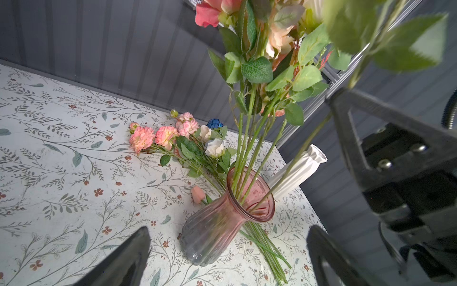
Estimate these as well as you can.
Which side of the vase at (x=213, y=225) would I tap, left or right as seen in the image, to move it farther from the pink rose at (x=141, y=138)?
left

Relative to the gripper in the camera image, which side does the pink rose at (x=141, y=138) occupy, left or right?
left

